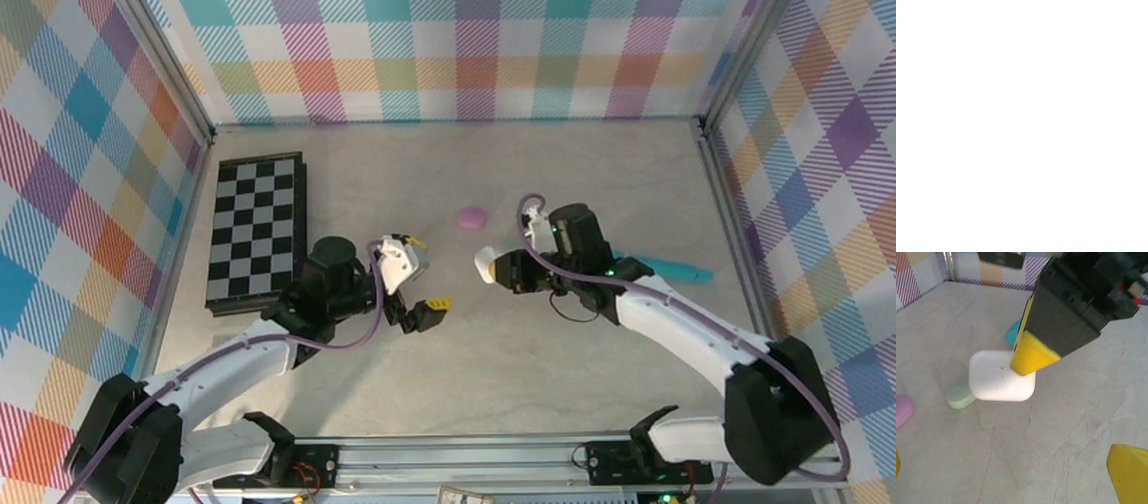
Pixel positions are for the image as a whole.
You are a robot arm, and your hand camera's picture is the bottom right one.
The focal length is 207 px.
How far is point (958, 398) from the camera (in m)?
0.317
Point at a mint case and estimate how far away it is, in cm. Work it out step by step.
Pixel: (960, 395)
Edge pixels: (954, 384), (965, 406)
Span in pixels = √((965 − 954)² + (406 − 384)²) = 25 px
Actual span ≈ 4.0 cm
Distance from the camera = focal length × actual span ÷ span in pixels = 207 × 4.0 ÷ 25 = 33.1 cm
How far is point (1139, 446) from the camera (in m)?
0.270
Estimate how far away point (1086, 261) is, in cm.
13.9
